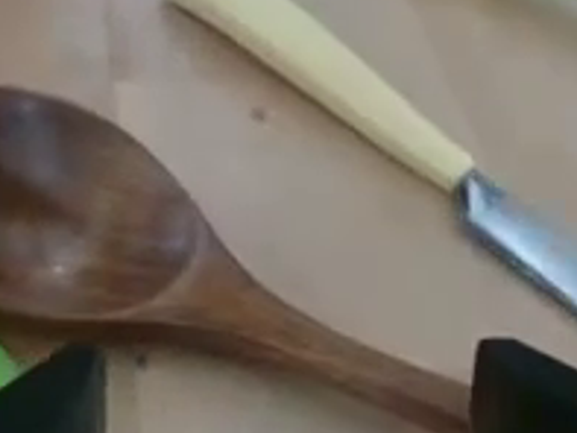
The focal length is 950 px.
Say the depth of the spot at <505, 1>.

I'd say 307 mm.

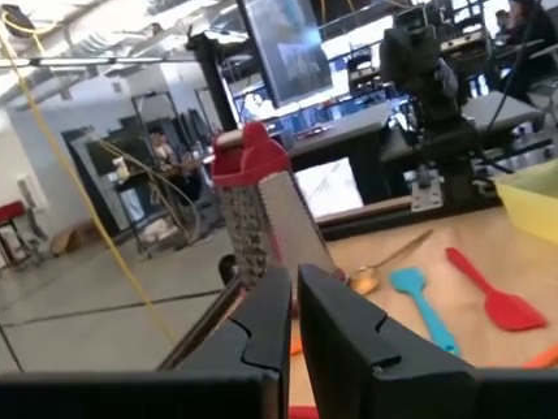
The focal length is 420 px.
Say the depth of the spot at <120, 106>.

I'd say 4779 mm.

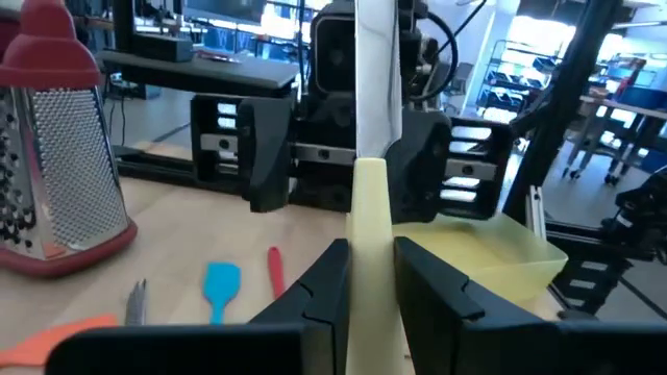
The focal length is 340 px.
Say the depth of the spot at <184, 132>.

I'd say 3267 mm.

